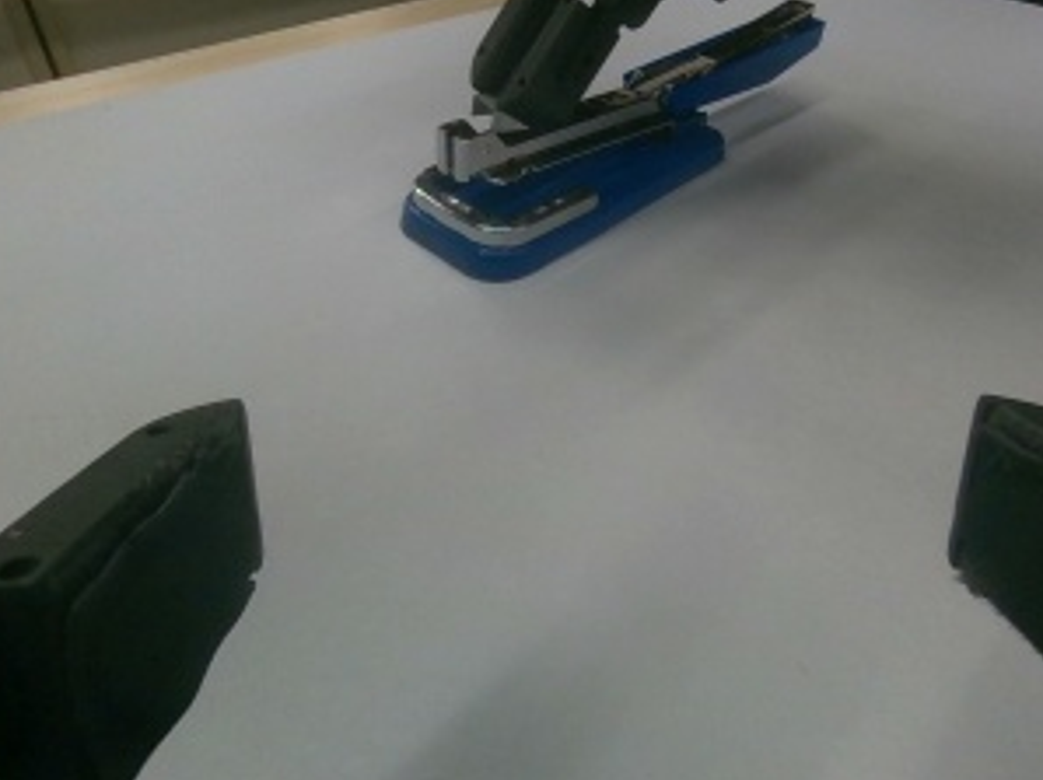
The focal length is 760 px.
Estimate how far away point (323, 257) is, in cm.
25.6
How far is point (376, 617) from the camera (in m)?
0.16
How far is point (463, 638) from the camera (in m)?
0.16
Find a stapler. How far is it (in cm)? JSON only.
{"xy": [558, 162], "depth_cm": 25.7}
